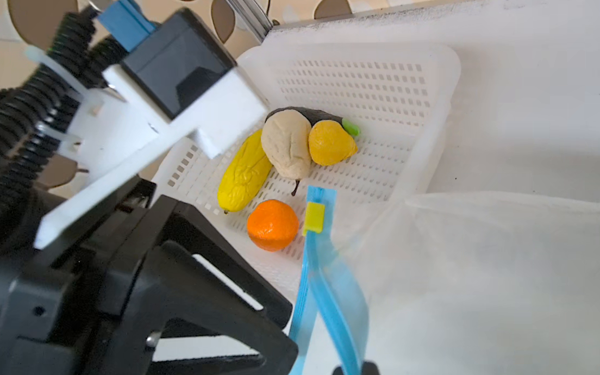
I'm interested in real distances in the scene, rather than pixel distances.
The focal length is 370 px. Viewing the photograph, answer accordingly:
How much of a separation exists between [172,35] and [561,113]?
36.7 centimetres

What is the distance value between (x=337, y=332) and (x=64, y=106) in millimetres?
126

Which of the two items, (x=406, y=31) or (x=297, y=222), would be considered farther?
(x=406, y=31)

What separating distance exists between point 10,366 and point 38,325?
15 millimetres

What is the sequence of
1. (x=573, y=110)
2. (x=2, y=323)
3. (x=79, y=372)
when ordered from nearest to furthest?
(x=2, y=323)
(x=79, y=372)
(x=573, y=110)

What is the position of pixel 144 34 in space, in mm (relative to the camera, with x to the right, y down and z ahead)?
(-52, -50, 134)

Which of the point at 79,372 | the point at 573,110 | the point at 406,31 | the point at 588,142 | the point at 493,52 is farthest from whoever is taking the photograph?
the point at 406,31

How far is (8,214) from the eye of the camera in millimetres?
153

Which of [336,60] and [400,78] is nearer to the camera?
[400,78]

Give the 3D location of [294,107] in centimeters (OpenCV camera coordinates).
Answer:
(-0.2, -10.9, 53.1)

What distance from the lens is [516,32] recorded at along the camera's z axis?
409mm

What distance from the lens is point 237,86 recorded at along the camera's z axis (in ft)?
0.45

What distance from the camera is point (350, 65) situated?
1.356ft

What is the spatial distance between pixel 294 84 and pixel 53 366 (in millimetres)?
435

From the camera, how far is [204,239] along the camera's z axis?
19.3 centimetres

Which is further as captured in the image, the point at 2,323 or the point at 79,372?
the point at 79,372

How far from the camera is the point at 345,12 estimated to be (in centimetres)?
67.2

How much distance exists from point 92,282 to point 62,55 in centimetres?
7.5

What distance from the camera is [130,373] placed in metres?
0.15

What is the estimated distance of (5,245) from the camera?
0.15m

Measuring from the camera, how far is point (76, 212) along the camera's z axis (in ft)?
0.48

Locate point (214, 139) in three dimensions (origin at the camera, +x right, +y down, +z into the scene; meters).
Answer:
(-0.030, -0.017, 0.141)

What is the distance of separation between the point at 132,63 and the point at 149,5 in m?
0.64
